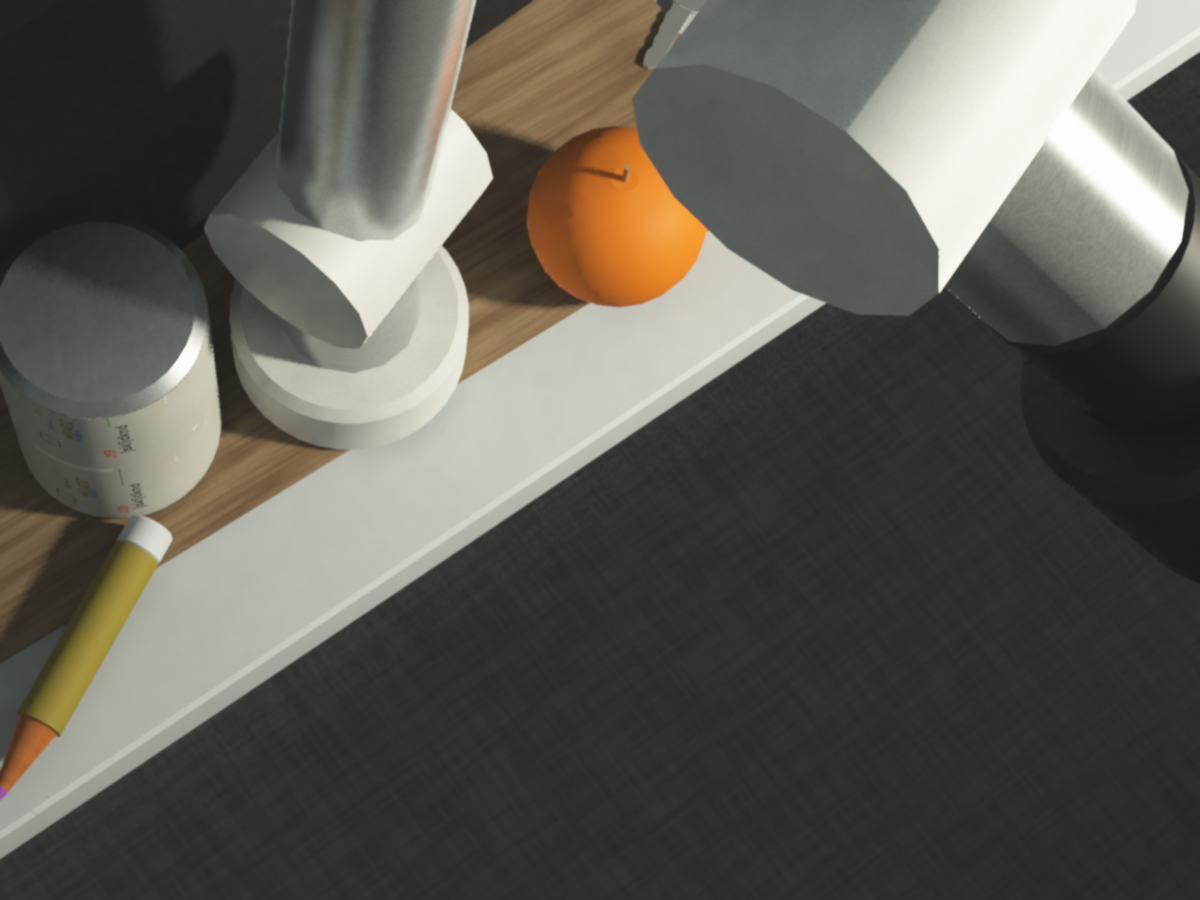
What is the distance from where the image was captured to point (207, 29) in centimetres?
91.0

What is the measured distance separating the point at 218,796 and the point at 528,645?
22.7cm

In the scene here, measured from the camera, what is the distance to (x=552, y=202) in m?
1.003

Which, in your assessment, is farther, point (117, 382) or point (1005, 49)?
point (117, 382)

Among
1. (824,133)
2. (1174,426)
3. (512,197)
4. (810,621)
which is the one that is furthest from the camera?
(810,621)

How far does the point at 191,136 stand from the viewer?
0.967 metres

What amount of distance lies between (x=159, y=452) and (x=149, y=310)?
0.060 metres

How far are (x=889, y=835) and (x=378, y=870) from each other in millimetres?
336

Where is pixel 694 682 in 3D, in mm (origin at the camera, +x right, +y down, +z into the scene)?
(63, 155, 1811)

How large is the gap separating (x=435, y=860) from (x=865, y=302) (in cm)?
128.3

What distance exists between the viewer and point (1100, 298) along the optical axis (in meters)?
0.534

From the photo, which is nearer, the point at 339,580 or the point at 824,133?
the point at 824,133

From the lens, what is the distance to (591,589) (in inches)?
71.95

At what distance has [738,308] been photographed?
1.054 meters

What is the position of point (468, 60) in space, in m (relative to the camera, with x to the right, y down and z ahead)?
(-0.052, -0.155, 1.080)

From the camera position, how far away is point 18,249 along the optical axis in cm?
91.8

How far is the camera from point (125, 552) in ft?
3.207

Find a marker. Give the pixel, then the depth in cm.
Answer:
[84, 644], 96.4 cm
